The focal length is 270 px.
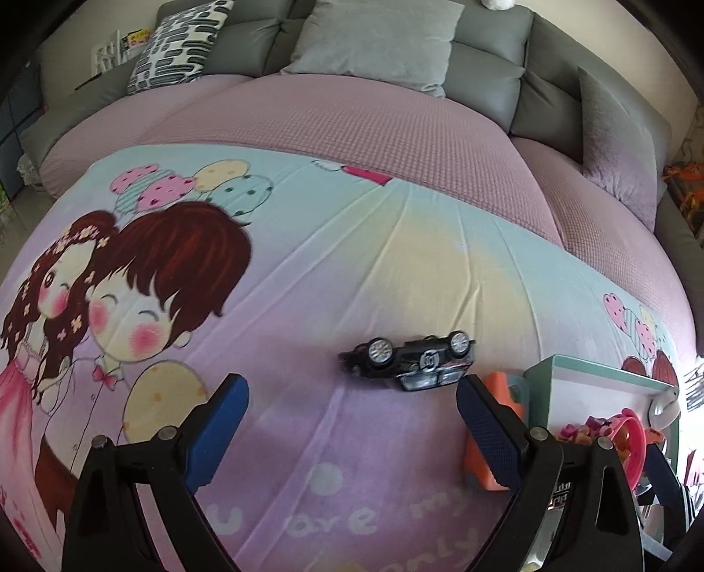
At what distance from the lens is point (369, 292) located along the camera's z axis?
174 millimetres

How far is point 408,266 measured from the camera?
0.188 m

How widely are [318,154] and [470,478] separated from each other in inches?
13.15

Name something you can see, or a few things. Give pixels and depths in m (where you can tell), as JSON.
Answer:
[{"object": "teal-rimmed box", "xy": [585, 367]}, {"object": "cartoon-print sheet", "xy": [273, 281], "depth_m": 0.168}, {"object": "black toy car", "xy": [409, 359], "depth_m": 0.125}]

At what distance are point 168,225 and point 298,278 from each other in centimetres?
12.7

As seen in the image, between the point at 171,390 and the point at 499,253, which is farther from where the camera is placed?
the point at 499,253

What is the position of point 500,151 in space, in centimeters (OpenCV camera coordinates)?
(26.9, -27.4, 37.6)

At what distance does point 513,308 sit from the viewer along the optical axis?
0.598 feet

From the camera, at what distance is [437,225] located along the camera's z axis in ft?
0.717

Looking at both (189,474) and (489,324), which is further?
(489,324)

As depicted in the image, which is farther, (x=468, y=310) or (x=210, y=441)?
(x=468, y=310)

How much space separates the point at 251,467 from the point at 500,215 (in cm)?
34.0

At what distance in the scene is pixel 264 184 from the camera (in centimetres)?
22.0

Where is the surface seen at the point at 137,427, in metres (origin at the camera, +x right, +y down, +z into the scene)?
(-0.128, 0.075, 0.112)

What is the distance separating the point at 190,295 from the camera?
6.09 inches

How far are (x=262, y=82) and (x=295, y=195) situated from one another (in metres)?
0.496

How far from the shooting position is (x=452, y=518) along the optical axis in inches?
4.31

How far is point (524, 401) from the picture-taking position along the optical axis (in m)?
0.131
